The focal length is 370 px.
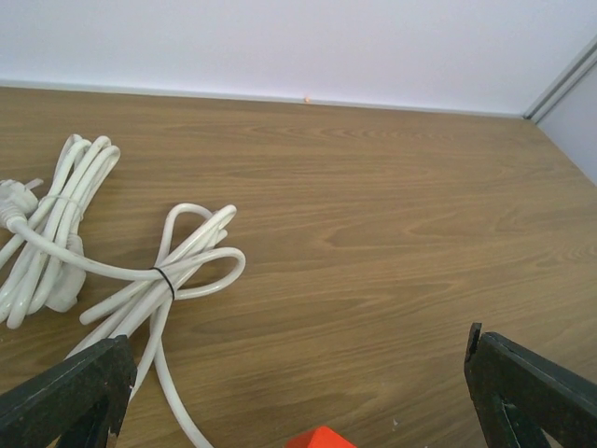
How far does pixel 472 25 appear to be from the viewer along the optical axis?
0.535 meters

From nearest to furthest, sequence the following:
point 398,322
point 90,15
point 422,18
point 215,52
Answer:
point 398,322 → point 90,15 → point 215,52 → point 422,18

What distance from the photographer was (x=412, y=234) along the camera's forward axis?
0.416 meters

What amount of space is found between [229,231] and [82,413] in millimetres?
272

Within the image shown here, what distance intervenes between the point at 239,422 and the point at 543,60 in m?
0.761

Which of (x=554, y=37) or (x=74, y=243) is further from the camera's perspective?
(x=554, y=37)

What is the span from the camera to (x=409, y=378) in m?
0.308

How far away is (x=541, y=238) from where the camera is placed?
49.0 cm

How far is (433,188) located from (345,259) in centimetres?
19.5

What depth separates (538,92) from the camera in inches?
28.36

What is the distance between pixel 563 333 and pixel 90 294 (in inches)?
18.34

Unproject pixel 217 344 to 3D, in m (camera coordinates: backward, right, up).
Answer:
(-0.277, -0.060, -0.089)

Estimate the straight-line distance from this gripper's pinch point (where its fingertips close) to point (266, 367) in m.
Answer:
0.197

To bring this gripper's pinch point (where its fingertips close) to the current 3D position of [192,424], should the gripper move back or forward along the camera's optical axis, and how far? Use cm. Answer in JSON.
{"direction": "forward", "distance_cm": 14.1}

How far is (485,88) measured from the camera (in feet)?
2.157

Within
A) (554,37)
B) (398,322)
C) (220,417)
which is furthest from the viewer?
(554,37)

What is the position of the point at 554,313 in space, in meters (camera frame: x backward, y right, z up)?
(-0.409, 0.291, -0.096)

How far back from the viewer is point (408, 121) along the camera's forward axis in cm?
56.8

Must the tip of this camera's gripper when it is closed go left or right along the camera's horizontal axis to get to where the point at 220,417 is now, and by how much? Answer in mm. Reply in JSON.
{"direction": "left", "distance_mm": 53}

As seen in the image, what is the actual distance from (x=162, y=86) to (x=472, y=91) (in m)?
0.529

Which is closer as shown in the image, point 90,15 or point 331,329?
point 331,329

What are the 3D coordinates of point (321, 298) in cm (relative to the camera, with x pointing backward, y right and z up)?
(-32.9, 2.2, -6.3)

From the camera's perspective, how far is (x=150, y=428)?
0.232m

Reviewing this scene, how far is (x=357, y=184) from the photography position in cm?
44.0

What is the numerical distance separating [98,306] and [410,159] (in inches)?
16.59

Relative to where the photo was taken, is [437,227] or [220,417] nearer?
[220,417]

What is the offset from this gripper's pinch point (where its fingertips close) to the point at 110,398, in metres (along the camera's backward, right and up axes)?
(0.011, -0.044, -0.005)
